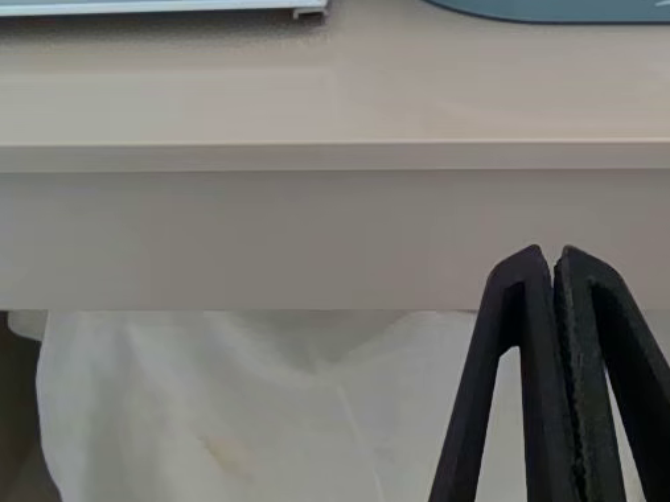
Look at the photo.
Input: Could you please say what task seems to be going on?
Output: Possibly handling the white fabric, though it's unclear
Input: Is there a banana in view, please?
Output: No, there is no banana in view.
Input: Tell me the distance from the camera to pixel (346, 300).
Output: 441mm
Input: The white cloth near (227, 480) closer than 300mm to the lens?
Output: no
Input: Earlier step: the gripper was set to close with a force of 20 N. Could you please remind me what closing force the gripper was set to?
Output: 20 N
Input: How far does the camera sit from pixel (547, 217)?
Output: 387mm
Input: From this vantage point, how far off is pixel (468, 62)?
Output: 435mm
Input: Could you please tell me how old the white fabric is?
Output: I'm sorry, but its age can't be told from the photo.
